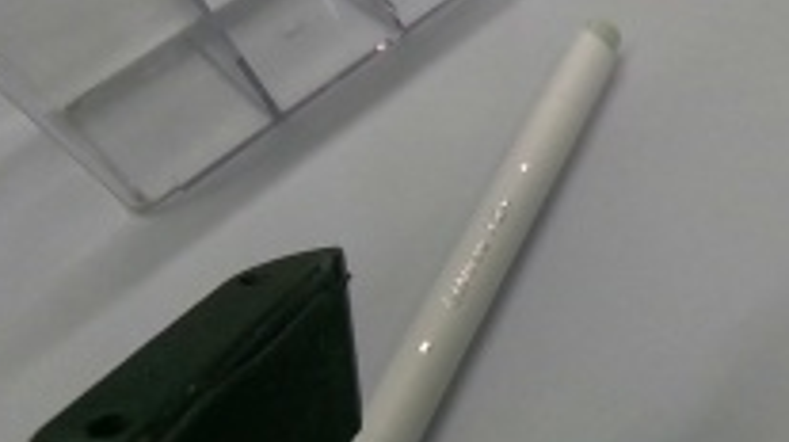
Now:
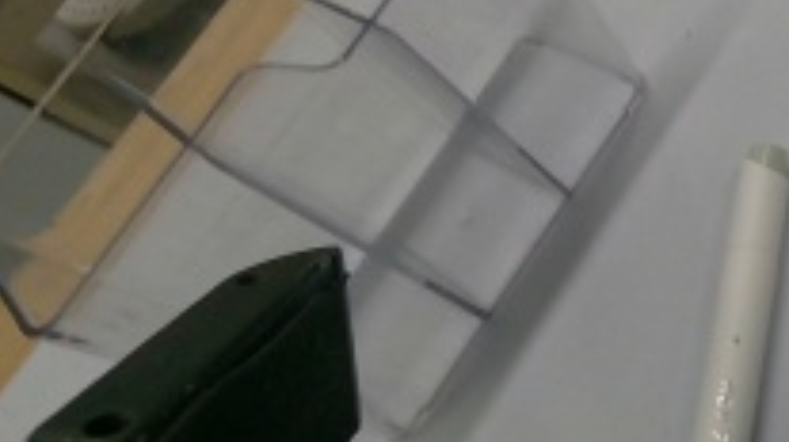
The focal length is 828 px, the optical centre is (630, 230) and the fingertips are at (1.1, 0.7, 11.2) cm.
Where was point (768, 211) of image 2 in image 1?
[589, 74]
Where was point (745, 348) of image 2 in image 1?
[532, 178]
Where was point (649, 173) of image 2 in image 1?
[486, 32]
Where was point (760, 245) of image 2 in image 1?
[573, 99]
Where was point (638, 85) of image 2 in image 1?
out of view
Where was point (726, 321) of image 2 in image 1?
[520, 151]
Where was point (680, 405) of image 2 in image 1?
[455, 217]
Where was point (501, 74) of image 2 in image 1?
out of view
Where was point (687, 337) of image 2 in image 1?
[480, 168]
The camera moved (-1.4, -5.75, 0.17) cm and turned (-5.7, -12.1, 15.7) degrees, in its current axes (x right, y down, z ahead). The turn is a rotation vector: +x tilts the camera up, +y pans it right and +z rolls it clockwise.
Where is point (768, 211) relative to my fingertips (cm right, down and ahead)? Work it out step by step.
In image 1: (589, 74)
Lens distortion: small
Corrected for the turn = (589, 74) rotated by (5.7, 12.1, -15.7) degrees = (710, -20)
Disparity in y = -20 - 211 = -231 px
Pixels from centre = -20 - 230 = -250 px
Depth = (focal length * move down - pixels from centre * move ahead) / disparity = (828 * (-5.75) - (-250) * 0.17) / (-231) = (-4761 - (-42.5)) / (-231) = -4718.5 / (-231) = 20.4 cm
Right of the camera = (x - centre x) * depth / focal length = (768 - 630) * 20.4 / 828 = 3.4 cm
Down from the camera = (y - centre y) * depth / focal length = (211 - 230) * 20.4 / 828 = -0.5 cm
Offset = (right, down, depth) - fingertips = (3.4, -0.5, 20.4) - (1.1, 0.7, 11.2) = (2.3, -1.2, 9.2) cm
Would the fingertips close on that exact spot? no
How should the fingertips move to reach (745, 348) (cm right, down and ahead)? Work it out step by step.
In image 1: (532, 178)
Lens distortion: small
Corrected for the turn = (532, 178) rotated by (5.7, 12.1, -15.7) degrees = (684, 100)
Disparity in y = 100 - 348 = -248 px
Pixels from centre = 100 - 230 = -130 px
Depth = (focal length * move down - pixels from centre * move ahead) / disparity = (828 * (-5.75) - (-130) * 0.17) / (-248) = (-4761 - (-22.1)) / (-248) = -4738.9 / (-248) = 19.1 cm
Right of the camera = (x - centre x) * depth / focal length = (745 - 630) * 19.1 / 828 = 2.7 cm
Down from the camera = (y - centre y) * depth / focal length = (348 - 230) * 19.1 / 828 = 2.7 cm
Offset = (right, down, depth) - fingertips = (2.7, 2.7, 19.1) - (1.1, 0.7, 11.2) = (1.6, 2.0, 7.9) cm
Would the fingertips close on that exact spot? no
